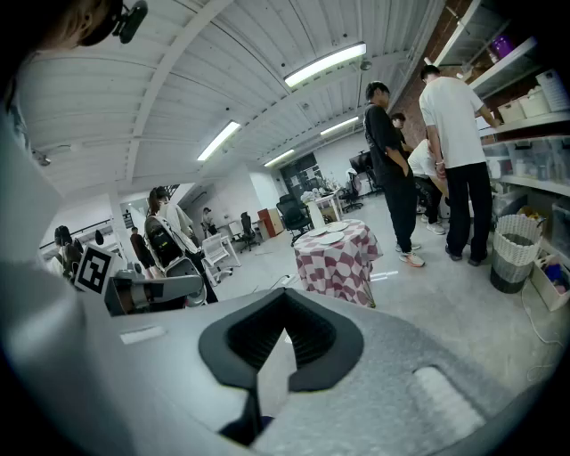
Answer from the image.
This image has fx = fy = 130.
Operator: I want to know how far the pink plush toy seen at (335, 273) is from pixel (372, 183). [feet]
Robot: I can't see the pink plush toy here.
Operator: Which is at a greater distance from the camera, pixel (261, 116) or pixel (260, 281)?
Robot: Pixel (261, 116).
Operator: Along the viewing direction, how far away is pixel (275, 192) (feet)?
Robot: About 17 feet.
